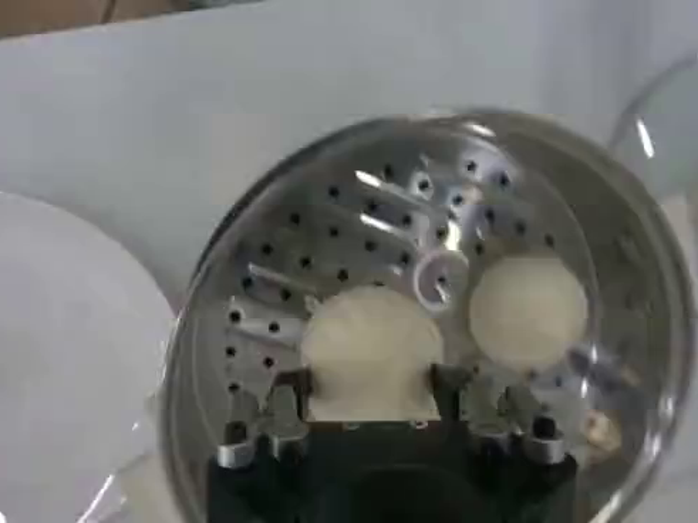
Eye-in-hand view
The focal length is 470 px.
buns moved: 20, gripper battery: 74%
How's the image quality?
Somewhat blurry and low-res
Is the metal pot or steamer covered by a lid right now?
No, it's open at the top.
The held bun at 370,351 — depth? Answer in a sentence.
The held bun at 370,351 sits about 19.0cm away.
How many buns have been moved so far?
20 buns
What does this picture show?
A wrist-camera view of a black gripper over a shiny metal steamer with holes in its base and two pale round buns, on a white surface with a white round item at the left.
Which one is closer to the lens, the spot at pixel 33,220 or the spot at pixel 370,390, in this image? Answer in a sentence.
The spot at pixel 370,390 is in front.
